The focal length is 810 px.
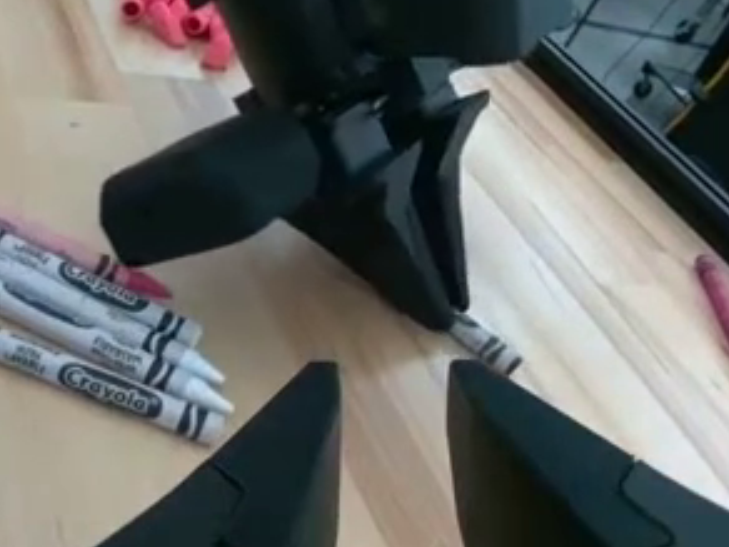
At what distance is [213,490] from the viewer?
0.07m

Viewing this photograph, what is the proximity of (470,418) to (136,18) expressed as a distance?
33.9 centimetres

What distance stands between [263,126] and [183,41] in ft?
0.56

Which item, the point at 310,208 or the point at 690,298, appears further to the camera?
the point at 690,298

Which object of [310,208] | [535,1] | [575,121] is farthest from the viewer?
[575,121]

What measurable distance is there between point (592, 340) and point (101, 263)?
0.20 metres

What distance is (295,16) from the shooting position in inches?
9.32

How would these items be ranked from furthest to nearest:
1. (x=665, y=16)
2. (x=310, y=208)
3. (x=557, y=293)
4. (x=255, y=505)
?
(x=665, y=16) → (x=557, y=293) → (x=310, y=208) → (x=255, y=505)

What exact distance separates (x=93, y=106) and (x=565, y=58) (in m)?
0.33

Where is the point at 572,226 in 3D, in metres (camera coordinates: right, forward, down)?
(0.102, 0.400, -0.023)

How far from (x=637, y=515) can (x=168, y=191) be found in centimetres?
17.1

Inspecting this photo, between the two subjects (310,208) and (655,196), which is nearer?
(310,208)

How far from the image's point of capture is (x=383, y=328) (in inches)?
11.26

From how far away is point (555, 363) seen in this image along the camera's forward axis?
1.018 feet

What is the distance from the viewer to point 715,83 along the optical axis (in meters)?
2.38

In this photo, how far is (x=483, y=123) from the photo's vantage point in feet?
1.48

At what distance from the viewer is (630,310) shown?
14.23 inches

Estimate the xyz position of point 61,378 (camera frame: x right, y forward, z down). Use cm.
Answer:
(-8.1, 21.1, 2.8)

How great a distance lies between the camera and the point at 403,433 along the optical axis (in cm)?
25.1

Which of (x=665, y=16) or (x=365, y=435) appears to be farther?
(x=665, y=16)

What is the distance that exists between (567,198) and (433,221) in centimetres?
15.7

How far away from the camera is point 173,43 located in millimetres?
379

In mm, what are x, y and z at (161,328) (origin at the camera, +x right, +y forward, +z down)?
(-60, 236, 16)
